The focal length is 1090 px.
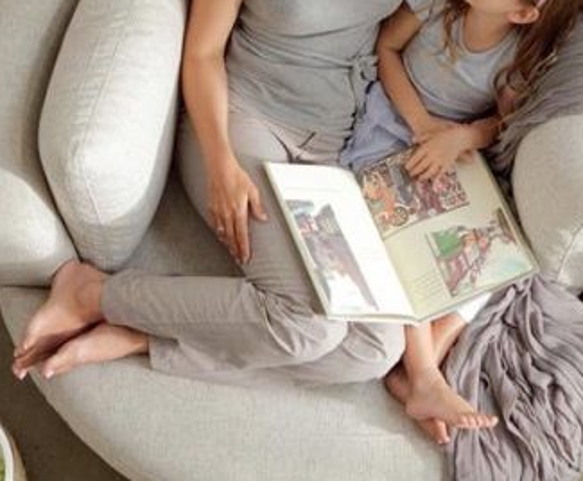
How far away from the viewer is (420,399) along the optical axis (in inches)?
67.4

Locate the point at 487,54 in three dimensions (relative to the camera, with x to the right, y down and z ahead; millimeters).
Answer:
(329, -313, 1843)

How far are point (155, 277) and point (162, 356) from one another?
0.12m

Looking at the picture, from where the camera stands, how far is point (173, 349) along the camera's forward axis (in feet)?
5.62

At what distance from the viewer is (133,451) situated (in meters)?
1.67

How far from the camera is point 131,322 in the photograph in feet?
5.55

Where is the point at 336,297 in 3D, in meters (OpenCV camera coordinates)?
(0.07, 0.09, 1.67)

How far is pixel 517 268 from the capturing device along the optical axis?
180cm

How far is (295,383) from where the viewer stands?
5.75 feet

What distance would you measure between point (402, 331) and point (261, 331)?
0.24m

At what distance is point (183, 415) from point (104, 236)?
303 mm

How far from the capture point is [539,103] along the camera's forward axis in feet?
5.88

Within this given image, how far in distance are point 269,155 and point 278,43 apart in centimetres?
19

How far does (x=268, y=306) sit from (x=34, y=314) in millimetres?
366

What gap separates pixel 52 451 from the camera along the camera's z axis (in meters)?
2.04

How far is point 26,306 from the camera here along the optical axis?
1728 mm

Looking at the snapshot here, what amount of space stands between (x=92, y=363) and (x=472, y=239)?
648 mm

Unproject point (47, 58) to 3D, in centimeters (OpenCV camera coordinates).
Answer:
(-40, -30, 175)
